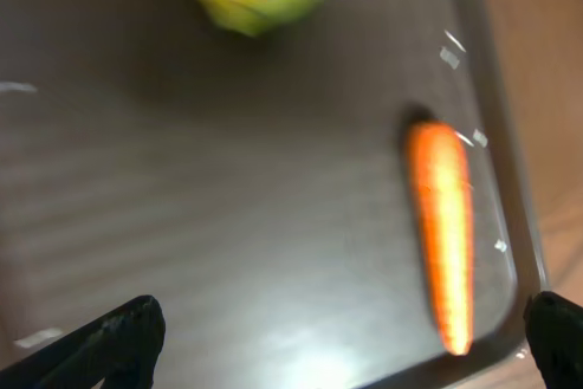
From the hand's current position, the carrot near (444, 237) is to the right.
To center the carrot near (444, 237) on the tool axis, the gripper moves 0.056 meters right and 0.054 meters down.
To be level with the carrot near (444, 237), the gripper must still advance 0.111 meters.
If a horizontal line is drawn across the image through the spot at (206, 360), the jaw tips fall above it.
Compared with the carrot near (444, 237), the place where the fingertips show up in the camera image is lower.
